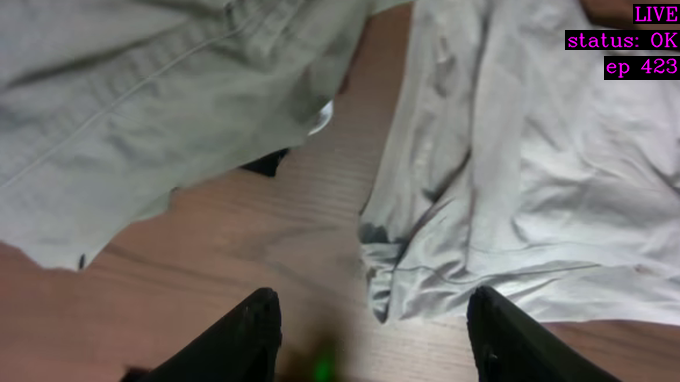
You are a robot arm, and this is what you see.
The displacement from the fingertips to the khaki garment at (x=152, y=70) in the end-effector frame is 94 mm left, 41 mm up and 92 mm forward.
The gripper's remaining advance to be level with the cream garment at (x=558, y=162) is 187 mm.
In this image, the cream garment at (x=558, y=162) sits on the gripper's right.
